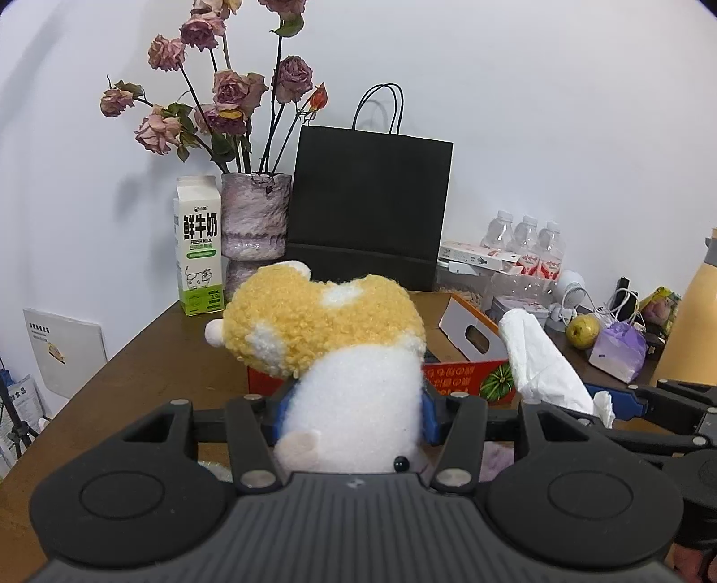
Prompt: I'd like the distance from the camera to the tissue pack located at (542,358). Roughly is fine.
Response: 17 cm

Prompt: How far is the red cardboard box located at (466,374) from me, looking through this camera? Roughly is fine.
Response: 35 cm

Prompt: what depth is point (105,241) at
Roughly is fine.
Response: 64 cm

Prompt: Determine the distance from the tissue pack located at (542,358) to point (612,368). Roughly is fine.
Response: 45 cm

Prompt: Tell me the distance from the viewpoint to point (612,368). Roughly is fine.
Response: 46 cm

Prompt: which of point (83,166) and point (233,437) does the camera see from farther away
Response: point (83,166)

